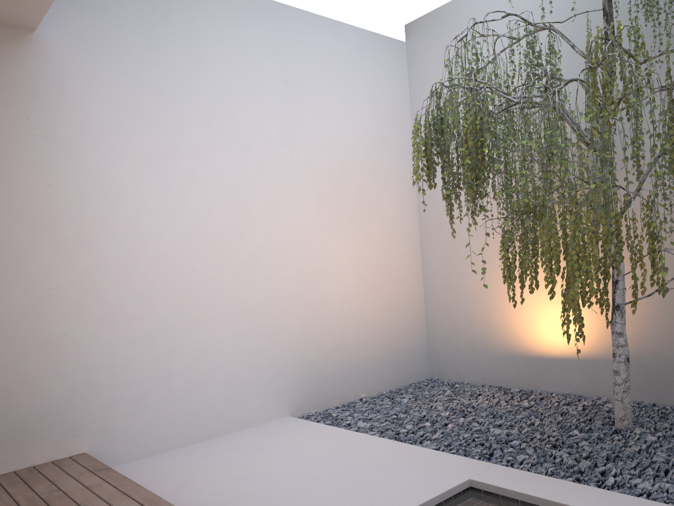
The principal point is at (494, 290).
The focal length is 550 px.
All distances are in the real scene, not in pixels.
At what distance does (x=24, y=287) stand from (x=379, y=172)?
8.79 feet

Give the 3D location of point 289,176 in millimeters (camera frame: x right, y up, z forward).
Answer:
(-1608, 887, 4325)

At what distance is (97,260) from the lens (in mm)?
3367

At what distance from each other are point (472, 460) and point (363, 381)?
2093 millimetres

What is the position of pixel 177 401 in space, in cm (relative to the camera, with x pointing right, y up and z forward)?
(-209, -74, 369)

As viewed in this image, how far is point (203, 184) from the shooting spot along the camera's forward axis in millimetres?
3839

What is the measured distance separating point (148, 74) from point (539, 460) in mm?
3488

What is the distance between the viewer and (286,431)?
3891 millimetres

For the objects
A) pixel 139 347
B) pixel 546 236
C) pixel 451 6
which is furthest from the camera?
pixel 451 6

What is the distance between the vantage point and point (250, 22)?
13.5ft

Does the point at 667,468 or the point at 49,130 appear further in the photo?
the point at 49,130

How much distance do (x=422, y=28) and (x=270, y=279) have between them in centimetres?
267

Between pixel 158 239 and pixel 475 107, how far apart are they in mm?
2336

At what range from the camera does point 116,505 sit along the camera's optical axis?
8.03ft

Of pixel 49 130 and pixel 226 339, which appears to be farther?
pixel 226 339

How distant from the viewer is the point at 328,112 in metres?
4.60

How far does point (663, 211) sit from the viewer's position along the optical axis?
12.3 feet

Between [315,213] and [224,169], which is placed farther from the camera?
[315,213]

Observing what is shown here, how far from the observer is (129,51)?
3.51m

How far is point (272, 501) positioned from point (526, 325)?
8.00ft

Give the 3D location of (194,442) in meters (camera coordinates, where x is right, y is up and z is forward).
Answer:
(-2.01, -1.03, 3.77)

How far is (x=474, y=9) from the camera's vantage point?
466cm

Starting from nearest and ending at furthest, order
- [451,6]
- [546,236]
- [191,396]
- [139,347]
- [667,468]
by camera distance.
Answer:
[546,236] → [667,468] → [139,347] → [191,396] → [451,6]
